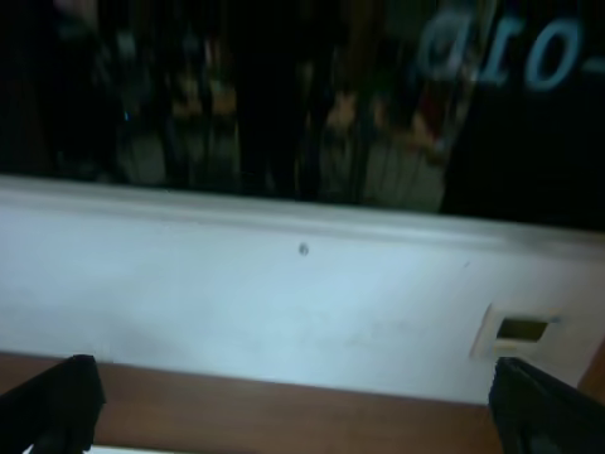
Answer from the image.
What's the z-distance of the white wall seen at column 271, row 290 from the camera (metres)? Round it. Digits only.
0.74
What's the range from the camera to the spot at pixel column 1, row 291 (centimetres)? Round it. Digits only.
78
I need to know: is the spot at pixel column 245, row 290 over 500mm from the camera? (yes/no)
yes
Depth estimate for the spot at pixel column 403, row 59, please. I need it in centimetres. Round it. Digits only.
60
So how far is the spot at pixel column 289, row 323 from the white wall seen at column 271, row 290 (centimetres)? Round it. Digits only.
8
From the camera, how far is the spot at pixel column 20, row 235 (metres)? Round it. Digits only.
0.71
